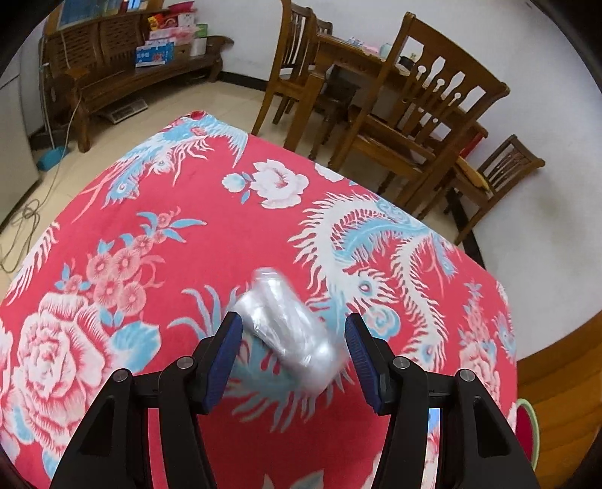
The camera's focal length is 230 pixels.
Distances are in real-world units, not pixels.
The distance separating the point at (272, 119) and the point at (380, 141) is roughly 107 cm.
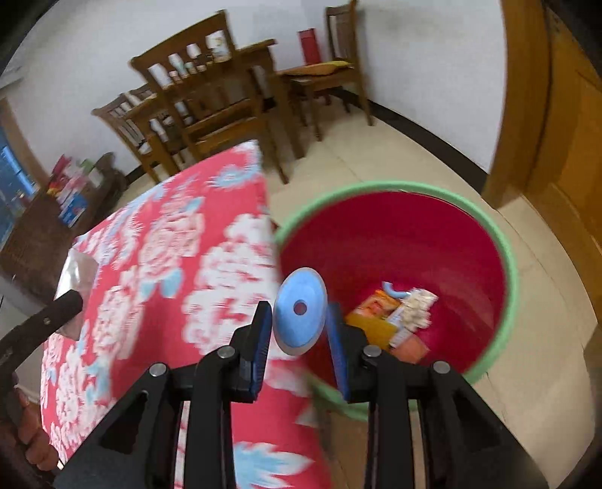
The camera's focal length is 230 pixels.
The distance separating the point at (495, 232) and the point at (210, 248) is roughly 29 cm.
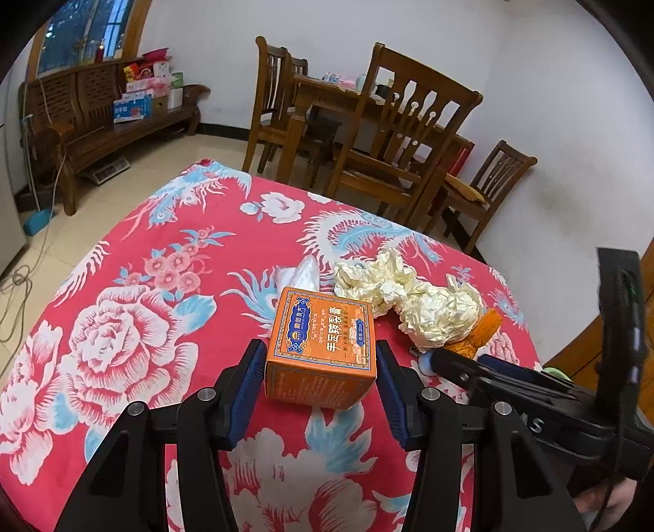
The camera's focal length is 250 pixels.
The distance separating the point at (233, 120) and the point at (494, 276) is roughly 255 cm.
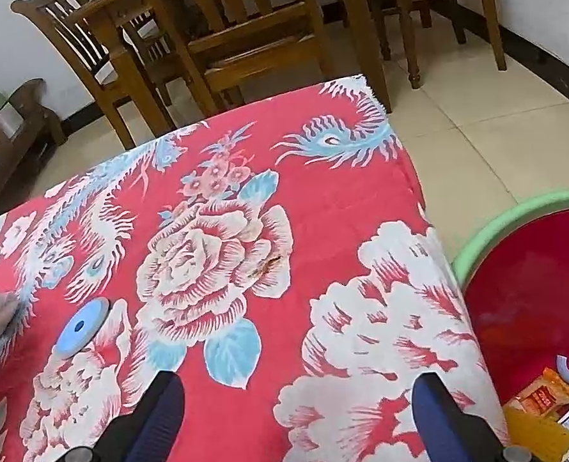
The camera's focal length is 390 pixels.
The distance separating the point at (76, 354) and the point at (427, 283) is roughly 22 cm.
